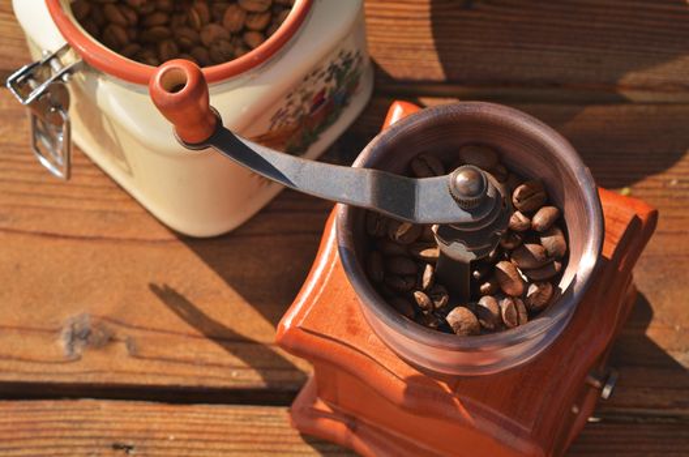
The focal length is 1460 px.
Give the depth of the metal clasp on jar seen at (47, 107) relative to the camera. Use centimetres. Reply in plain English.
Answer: Roughly 70.4 cm from the viewpoint.
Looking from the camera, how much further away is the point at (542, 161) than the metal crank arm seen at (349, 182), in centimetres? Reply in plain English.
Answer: The point at (542, 161) is 8.1 cm farther back.
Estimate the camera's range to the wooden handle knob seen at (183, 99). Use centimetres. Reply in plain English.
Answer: I'd estimate 51.6 cm.
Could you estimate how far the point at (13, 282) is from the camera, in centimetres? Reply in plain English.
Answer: Approximately 75.0 cm.
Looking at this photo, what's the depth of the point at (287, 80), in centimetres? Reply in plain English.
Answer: Around 68.9 cm.
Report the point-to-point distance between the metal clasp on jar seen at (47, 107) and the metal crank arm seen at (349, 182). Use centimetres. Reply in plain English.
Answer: 23.3 cm
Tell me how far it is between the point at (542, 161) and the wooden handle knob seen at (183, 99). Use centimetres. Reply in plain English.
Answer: ~16.7 cm
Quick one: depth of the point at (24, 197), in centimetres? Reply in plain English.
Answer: Close to 76.5 cm.
